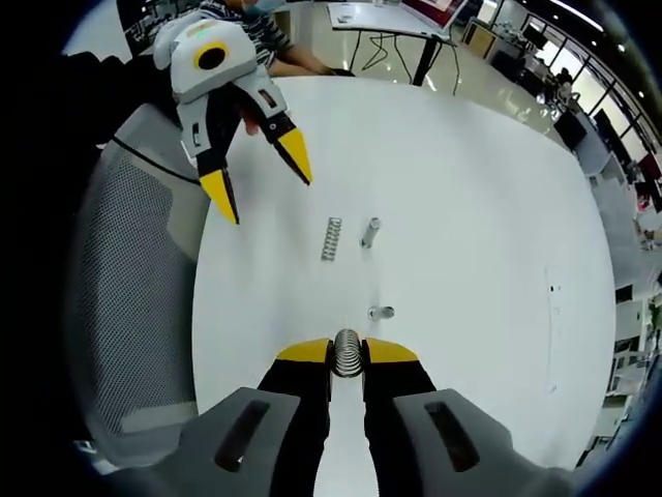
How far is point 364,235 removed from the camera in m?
0.25

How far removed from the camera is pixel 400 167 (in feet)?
1.01

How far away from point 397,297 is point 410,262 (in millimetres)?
47

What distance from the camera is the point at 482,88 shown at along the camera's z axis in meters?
1.68

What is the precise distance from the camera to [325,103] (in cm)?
35.2

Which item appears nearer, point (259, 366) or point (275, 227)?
point (259, 366)

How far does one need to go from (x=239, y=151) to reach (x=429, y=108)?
15.17 inches

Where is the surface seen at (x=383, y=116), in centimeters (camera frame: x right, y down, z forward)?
(8.1, -23.8, 34.6)

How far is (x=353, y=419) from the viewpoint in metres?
0.19

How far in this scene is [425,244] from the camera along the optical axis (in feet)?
0.88

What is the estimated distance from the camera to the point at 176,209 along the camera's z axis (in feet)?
0.80

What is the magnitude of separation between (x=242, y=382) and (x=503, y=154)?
60.5cm

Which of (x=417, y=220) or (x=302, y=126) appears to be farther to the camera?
(x=302, y=126)

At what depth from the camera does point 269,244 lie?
25.7cm

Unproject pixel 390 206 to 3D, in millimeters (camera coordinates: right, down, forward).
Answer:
(69, -53, 283)

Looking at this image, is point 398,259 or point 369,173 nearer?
point 398,259

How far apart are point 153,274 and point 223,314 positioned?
111mm

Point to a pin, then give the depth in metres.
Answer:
(380, 311), 0.198 metres
